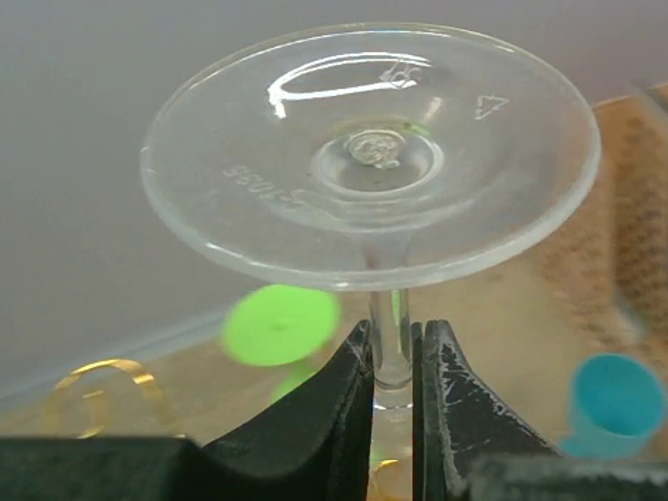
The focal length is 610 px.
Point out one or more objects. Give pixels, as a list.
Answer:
- wine glass [370,153]

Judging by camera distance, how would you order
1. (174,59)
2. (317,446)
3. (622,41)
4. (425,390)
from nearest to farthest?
(317,446), (425,390), (174,59), (622,41)

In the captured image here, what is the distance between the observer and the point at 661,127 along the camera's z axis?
22.12 inches

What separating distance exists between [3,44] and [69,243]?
227 millimetres

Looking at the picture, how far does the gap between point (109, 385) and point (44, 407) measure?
74 mm

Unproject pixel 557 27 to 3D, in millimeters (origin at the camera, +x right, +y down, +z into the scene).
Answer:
(266, -267, 683)

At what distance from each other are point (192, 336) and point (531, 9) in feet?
1.912

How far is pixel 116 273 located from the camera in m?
0.749

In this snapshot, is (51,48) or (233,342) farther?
(51,48)

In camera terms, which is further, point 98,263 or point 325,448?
point 98,263

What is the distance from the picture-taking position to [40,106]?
0.588 metres

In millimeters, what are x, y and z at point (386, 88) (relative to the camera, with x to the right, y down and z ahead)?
(9, -28, 103)

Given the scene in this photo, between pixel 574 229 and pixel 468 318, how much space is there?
0.190m

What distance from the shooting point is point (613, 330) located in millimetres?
700

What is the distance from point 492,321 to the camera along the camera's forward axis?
0.770 m

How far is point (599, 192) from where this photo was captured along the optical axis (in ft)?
1.901

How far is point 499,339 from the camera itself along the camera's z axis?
0.752 m

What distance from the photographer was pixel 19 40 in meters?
0.545
